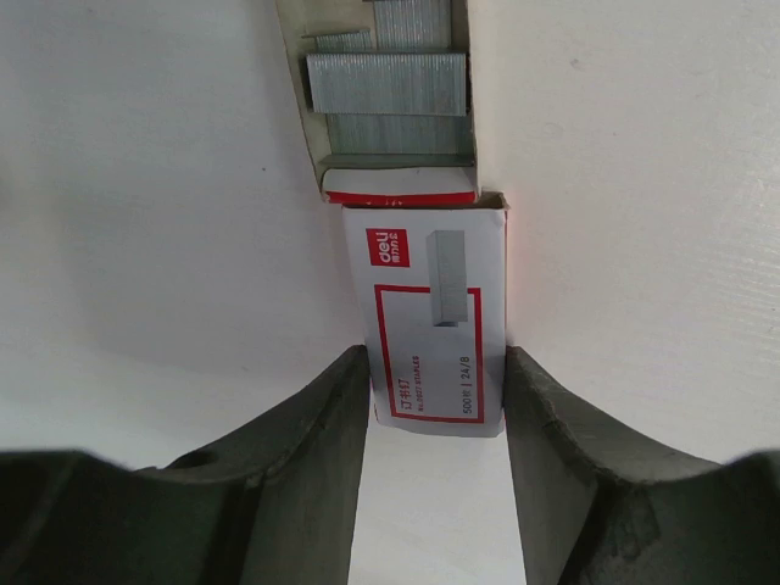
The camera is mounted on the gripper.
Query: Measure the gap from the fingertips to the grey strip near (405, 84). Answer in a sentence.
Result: The Euclidean distance from the gripper fingertips to the grey strip near (405, 84) is 7.3 centimeters.
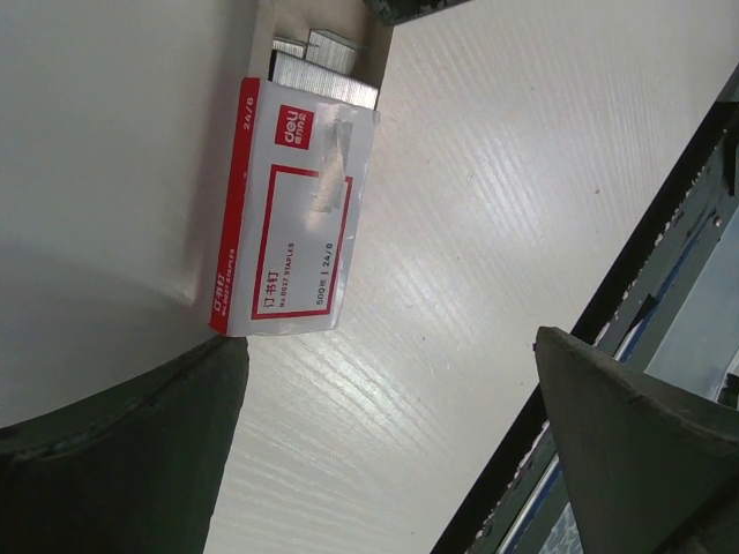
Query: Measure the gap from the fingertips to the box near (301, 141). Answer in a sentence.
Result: The Euclidean distance from the gripper fingertips to the box near (301, 141) is 6.2 centimeters.
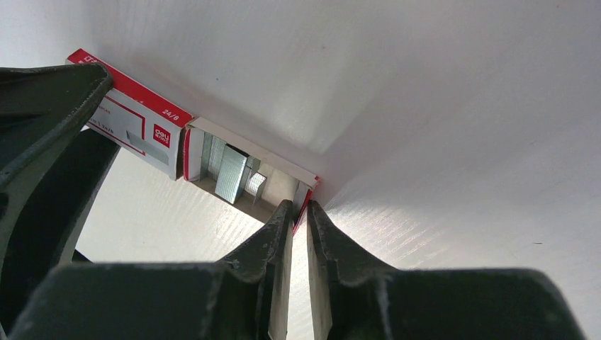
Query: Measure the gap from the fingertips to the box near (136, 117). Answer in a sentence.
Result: The Euclidean distance from the gripper fingertips to the box near (136, 117) is 9.1 centimeters.
